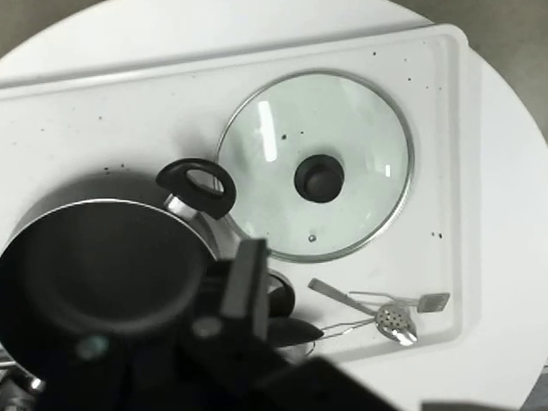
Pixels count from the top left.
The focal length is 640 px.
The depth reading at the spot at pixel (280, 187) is 78 cm.
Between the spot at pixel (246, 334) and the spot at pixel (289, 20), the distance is 64 cm.
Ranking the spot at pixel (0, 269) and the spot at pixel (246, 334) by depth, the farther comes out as the spot at pixel (0, 269).
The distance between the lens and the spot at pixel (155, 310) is 84 cm.
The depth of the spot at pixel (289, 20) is 71 cm.
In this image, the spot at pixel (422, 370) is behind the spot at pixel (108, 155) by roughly 17 cm.
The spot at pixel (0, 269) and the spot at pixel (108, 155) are 17 cm apart.
